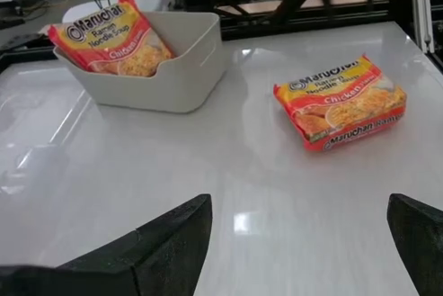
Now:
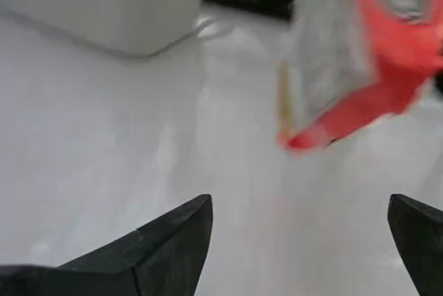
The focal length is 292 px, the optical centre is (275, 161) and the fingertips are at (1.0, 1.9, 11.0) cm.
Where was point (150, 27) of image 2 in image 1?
[192, 89]
